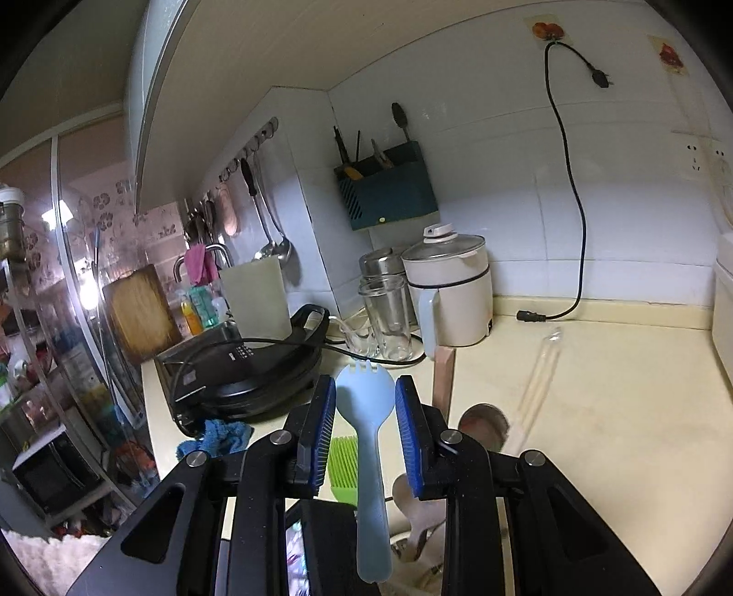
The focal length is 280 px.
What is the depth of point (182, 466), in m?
0.058
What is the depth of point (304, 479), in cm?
6.6
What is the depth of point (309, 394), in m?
0.504
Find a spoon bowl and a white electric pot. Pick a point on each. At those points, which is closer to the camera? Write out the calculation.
Spoon bowl: pixel (481, 427), depth ~ 11.4 cm
White electric pot: pixel (454, 298), depth ~ 46.9 cm
Comparison: 11.4 < 46.9
Closer: spoon bowl
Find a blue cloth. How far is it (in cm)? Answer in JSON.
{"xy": [216, 436], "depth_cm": 36.3}
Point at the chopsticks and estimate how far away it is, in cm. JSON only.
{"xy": [536, 390], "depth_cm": 34.0}
